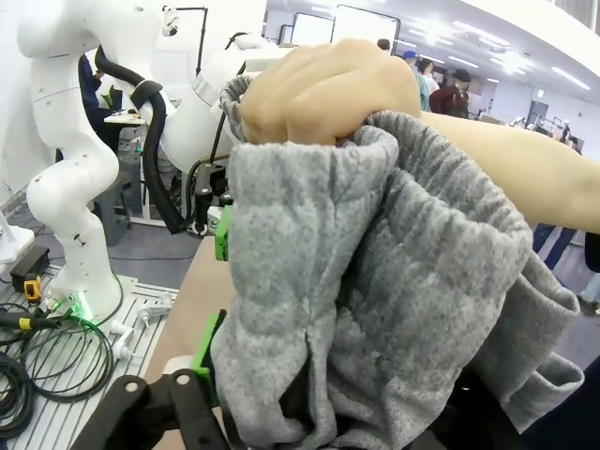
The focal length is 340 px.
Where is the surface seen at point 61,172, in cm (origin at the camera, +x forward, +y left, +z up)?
(53.6, 46.4, 11.5)

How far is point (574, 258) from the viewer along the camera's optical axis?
321.3 centimetres

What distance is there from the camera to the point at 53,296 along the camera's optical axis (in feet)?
2.184

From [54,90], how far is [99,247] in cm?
35.8

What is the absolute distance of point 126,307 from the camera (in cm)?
76.1

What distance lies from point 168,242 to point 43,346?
71.96 inches

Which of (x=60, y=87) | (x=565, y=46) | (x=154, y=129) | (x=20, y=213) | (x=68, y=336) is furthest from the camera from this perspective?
(x=565, y=46)

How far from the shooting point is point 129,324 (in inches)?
28.45

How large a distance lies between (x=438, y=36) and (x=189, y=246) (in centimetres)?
497.8

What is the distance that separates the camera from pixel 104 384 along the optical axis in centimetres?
56.9

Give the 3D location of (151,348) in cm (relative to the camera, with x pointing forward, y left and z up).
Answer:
(68.7, 33.8, -26.4)

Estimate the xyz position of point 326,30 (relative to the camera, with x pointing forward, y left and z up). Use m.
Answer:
(4.114, -0.365, 2.792)

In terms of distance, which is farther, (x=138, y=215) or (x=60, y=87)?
(x=138, y=215)

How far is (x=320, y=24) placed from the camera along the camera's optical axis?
13.821ft

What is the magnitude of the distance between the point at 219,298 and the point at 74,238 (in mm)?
338

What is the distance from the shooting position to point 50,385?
1.681 feet

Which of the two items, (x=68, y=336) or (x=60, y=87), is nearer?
(x=60, y=87)

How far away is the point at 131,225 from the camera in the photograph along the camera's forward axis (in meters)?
2.465

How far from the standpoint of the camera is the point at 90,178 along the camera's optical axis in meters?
0.599

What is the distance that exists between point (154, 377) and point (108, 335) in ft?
0.935

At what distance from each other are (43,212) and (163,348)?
34.0 cm

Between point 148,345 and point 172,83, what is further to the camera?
point 172,83

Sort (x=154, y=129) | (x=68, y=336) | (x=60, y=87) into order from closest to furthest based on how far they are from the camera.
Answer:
(x=154, y=129), (x=60, y=87), (x=68, y=336)
